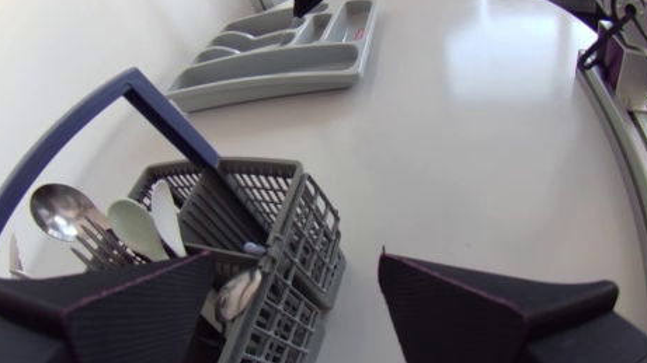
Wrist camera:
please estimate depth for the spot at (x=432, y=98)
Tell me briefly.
About 35.7 cm from the camera.

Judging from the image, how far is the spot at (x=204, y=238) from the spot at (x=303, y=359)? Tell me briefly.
10.3 cm or so.

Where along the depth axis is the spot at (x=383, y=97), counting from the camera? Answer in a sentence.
That's 38.6 cm.

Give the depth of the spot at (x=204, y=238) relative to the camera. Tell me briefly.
About 20.0 cm from the camera.

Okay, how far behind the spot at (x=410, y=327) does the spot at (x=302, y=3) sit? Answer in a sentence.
That's about 23.6 cm.

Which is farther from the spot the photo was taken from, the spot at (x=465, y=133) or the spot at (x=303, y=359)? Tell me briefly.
Looks like the spot at (x=465, y=133).

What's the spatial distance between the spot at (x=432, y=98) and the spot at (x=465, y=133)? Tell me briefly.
Best guess: 7.1 cm.

